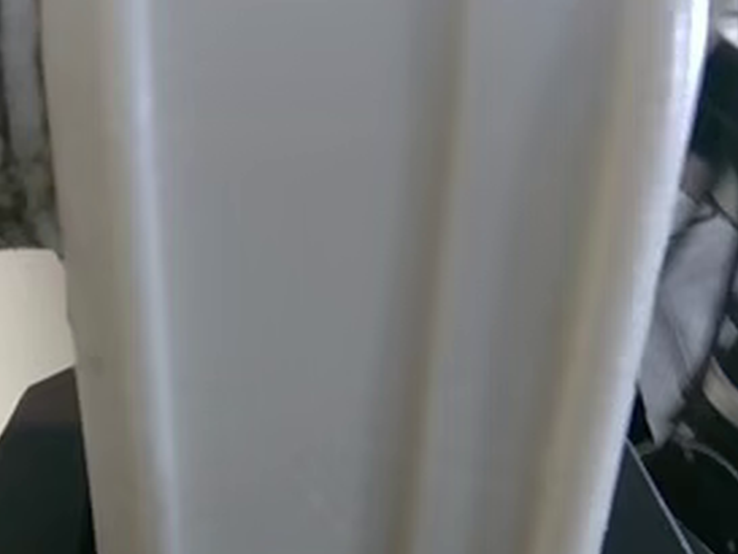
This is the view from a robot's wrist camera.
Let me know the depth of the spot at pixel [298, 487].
57 millimeters
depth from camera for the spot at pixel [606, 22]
58 millimeters
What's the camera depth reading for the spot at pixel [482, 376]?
58 millimeters
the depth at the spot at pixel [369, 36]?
57 millimeters
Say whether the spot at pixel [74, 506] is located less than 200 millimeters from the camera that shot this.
Yes
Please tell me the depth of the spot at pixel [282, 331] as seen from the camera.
57 millimeters
